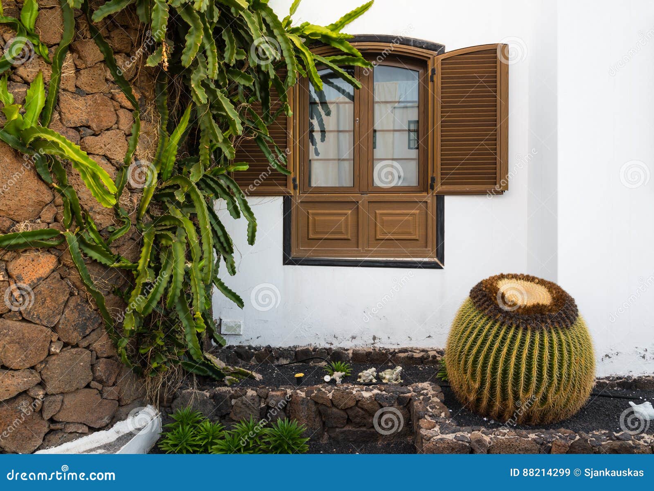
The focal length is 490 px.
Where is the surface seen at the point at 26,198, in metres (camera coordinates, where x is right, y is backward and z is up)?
(-1.66, -2.73, 0.26)

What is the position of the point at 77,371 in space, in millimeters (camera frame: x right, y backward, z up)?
(-1497, -2962, -754)

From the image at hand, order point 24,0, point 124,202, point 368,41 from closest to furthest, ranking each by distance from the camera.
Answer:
point 24,0 < point 124,202 < point 368,41

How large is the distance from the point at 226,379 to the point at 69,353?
113 cm

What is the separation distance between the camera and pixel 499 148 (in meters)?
4.08

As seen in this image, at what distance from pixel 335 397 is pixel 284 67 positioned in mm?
2636

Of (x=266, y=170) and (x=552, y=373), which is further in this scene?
(x=266, y=170)

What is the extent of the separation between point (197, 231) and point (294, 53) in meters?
1.44

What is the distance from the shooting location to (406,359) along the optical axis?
417cm

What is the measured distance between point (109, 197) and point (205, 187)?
73 centimetres

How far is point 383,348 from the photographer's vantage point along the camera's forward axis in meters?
4.30

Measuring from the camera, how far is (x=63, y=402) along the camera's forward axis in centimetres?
293

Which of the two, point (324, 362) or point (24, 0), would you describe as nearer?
point (24, 0)

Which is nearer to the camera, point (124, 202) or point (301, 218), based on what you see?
point (124, 202)

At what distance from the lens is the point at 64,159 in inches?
113

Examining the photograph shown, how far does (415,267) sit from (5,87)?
3129 mm

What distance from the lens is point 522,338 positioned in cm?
289

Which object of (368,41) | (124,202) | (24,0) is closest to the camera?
(24,0)

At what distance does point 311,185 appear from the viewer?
4480 mm

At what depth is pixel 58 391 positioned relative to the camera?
2.90 meters

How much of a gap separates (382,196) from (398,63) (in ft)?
3.82

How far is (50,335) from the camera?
2.85 metres

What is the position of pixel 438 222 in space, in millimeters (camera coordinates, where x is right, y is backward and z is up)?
(960, -4234, 198)
